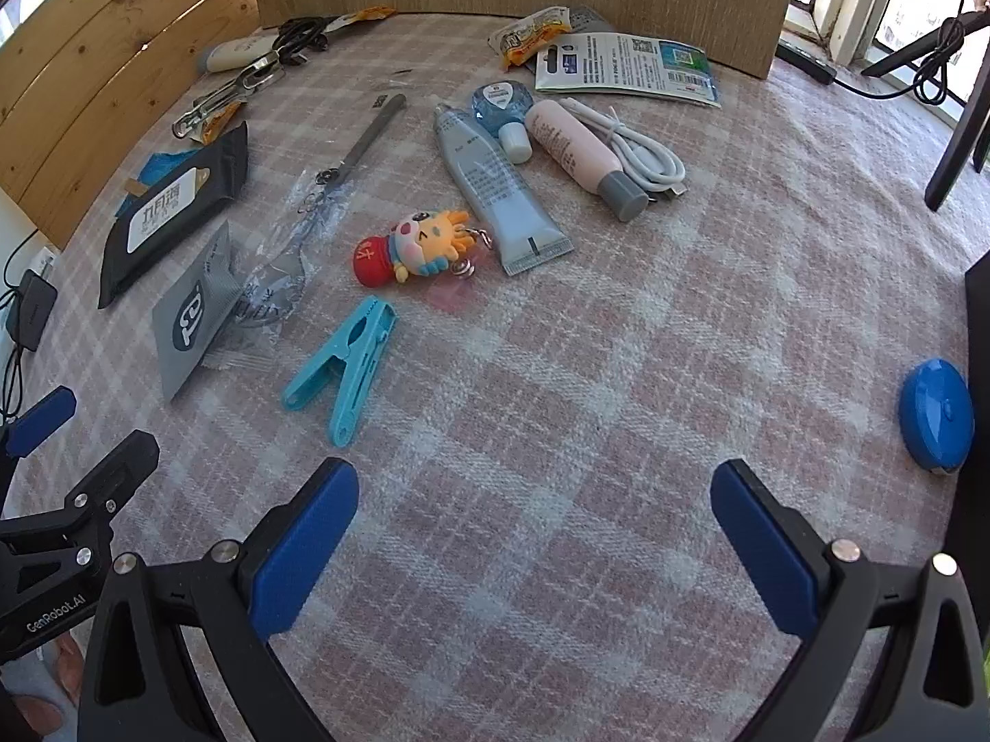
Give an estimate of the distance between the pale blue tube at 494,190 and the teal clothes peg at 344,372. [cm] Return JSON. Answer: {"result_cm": 9.4}
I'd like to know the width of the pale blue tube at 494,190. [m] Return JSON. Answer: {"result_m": 0.025}
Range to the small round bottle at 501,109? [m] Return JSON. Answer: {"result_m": 0.180}
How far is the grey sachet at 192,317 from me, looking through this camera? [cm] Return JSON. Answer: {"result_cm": 15.8}
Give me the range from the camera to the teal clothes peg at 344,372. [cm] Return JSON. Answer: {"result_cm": 14.4}
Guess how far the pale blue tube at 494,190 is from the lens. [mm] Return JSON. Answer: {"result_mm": 167}
